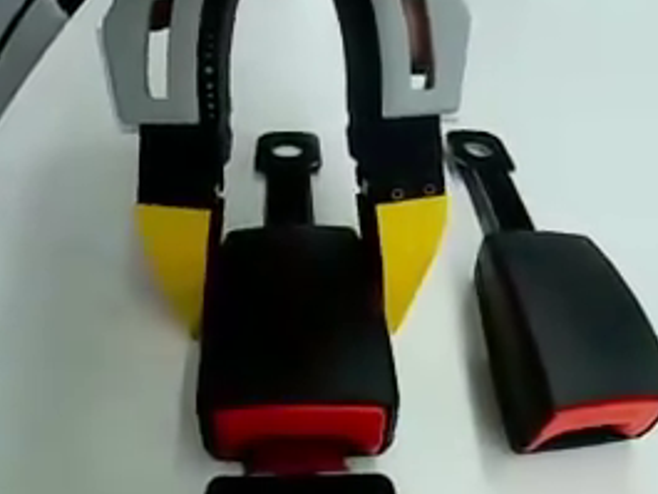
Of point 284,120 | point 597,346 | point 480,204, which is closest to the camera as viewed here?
point 597,346

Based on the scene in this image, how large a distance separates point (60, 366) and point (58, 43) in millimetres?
297

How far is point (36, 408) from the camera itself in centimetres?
14.7

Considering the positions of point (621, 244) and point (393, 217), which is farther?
point (621, 244)

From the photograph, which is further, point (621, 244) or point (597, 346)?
point (621, 244)

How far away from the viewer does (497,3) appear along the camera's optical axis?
1.338 feet

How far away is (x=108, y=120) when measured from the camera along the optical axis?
0.27 m

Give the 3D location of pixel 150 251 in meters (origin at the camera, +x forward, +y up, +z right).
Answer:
(0.144, -0.001, -0.050)

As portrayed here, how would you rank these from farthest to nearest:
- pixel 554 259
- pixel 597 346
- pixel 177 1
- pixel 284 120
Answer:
pixel 284 120 > pixel 554 259 > pixel 597 346 > pixel 177 1

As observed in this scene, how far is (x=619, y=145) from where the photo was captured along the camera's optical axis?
0.931 feet

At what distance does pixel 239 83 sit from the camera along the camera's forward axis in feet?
0.97

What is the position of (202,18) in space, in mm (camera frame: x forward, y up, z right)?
(124, 59, -30)

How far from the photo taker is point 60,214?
0.21m

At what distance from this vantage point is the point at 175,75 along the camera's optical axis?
0.13m

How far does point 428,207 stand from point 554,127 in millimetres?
178

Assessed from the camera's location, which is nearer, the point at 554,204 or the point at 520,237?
the point at 520,237

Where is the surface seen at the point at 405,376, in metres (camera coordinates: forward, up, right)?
(0.166, -0.041, 0.025)

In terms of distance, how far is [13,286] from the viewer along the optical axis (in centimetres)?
18.2

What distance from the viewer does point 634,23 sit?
0.43 meters

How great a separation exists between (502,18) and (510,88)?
4.70 inches

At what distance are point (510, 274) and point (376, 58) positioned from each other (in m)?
0.08

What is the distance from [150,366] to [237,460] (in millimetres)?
49
